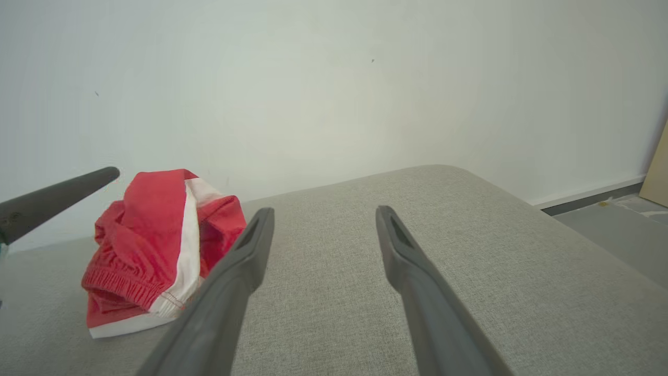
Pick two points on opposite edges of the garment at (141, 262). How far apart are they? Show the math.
Real size ≈ 18.0 cm
Endpoints: (90, 329), (204, 181)
Apparent size = √((204 - 90)² + (329 - 181)²) = 187 px
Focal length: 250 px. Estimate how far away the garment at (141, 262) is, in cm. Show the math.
Distance from the camera = focal length · real size / apparent size = 250 · 18.0 / 187 = 24.1 cm
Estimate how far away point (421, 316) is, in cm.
6.8
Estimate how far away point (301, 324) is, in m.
0.224
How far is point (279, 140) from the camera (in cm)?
58.9
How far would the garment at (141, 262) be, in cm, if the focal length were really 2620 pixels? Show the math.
Distance from the camera = focal length · real size / apparent size = 2620 · 18.0 / 187 = 252.2 cm
